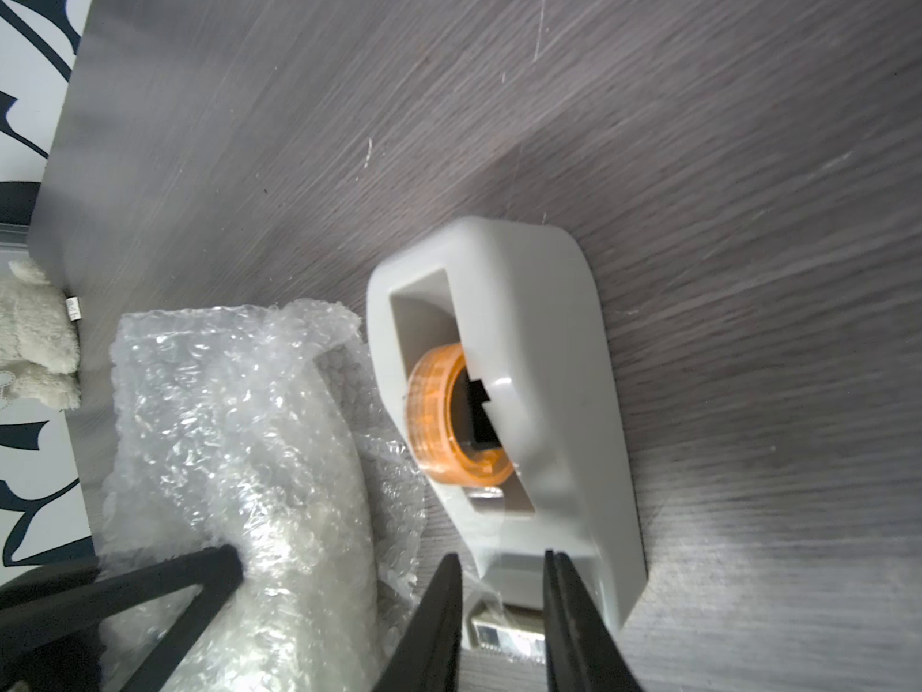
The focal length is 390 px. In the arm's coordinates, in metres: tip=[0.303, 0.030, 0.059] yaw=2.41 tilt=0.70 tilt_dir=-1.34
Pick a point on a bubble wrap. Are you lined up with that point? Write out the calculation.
Bubble wrap: pixel (245, 395)
Spot straight below the gripper: (547, 540)
Error right in the picture ≈ -0.121 m
Error up in the picture ≈ 0.028 m
Picture right, in the arm's axes = (cos(yaw), sin(yaw)) = (cos(2.41), sin(2.41)) = (-0.744, 0.668)
Picture up, in the arm's axes = (-sin(yaw), cos(yaw)) = (-0.668, -0.744)
Move = error right * picture right + error up * picture up = -0.121 * (-0.744, 0.668) + 0.028 * (-0.668, -0.744) = (0.071, -0.102) m
Target = tip + move = (0.303, 0.030) + (0.071, -0.102) = (0.374, -0.072) m
Length of the move = sqrt(0.071^2 + (-0.102)^2) = 0.124 m
Lined up (within 0.02 m)? 0.124 >= 0.02, so no
